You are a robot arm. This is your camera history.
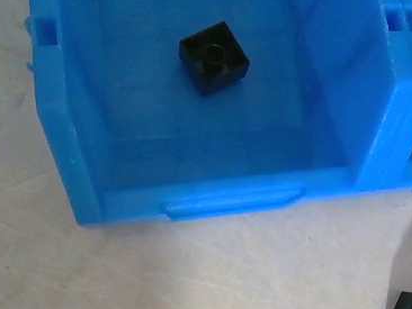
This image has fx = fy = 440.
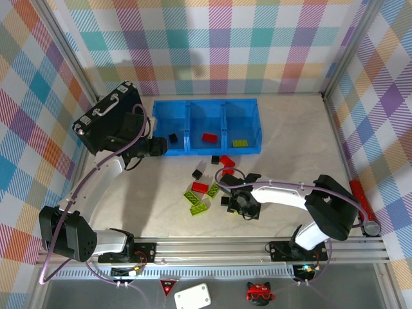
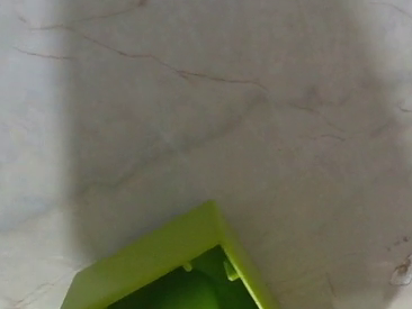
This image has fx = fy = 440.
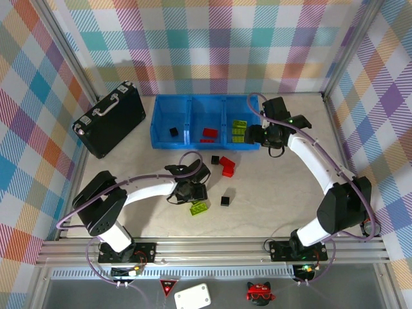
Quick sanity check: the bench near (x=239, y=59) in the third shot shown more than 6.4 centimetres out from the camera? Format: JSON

{"estimate": true}

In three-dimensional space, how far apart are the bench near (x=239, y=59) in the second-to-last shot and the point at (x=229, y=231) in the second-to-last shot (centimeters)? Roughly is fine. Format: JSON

{"estimate_cm": 3}

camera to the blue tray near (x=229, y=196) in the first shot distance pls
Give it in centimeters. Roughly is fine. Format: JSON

{"estimate_cm": 22}

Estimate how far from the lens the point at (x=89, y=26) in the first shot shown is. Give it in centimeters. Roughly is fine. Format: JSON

{"estimate_cm": 25}

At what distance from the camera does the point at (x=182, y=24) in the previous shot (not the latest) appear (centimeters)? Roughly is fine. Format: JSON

{"estimate_cm": 8}

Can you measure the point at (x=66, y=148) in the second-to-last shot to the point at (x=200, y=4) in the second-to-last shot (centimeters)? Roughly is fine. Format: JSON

{"estimate_cm": 4}

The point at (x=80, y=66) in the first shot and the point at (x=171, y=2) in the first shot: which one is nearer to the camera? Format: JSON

{"estimate": "point at (x=80, y=66) in the first shot"}

